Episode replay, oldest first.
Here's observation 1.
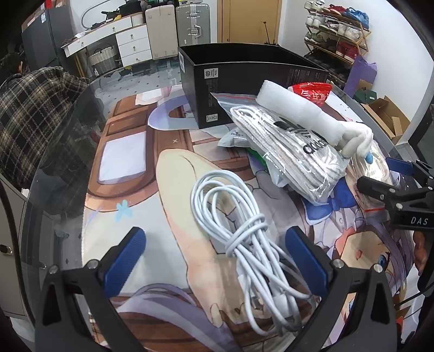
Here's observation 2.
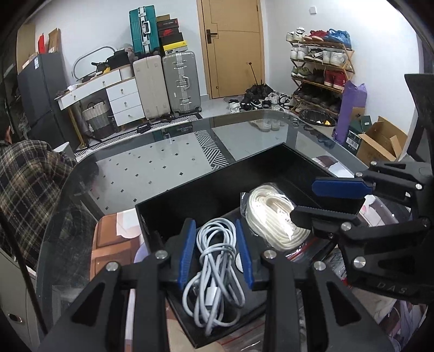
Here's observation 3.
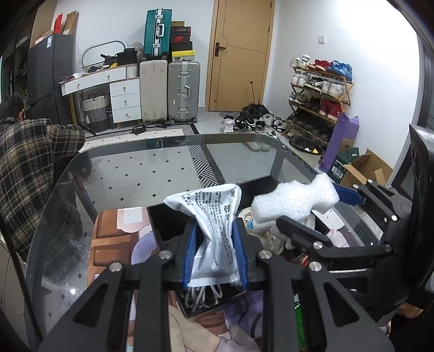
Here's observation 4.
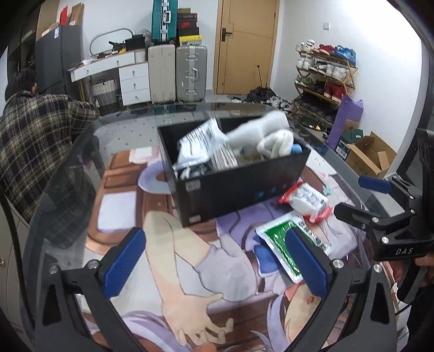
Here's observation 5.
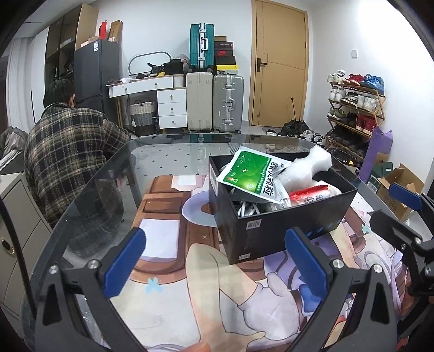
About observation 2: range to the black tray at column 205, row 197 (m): 0.17
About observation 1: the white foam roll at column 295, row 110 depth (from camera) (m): 0.12
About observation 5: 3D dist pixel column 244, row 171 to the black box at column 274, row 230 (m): 0.07
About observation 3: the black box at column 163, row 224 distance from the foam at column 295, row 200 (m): 0.15
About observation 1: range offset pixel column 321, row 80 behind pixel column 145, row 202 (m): 0.03
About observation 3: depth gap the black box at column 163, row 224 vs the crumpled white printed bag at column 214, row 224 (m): 0.06
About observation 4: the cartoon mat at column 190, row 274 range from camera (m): 0.15
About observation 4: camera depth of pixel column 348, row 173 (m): 0.30
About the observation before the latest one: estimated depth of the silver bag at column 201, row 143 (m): 0.19
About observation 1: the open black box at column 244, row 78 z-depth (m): 0.14
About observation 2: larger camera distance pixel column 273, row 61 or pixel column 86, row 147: pixel column 273, row 61
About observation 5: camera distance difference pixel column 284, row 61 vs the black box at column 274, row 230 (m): 1.68
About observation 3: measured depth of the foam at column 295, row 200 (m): 0.14
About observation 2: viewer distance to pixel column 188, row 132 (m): 0.43
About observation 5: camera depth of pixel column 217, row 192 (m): 0.19
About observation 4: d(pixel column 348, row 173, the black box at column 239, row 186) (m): 0.31
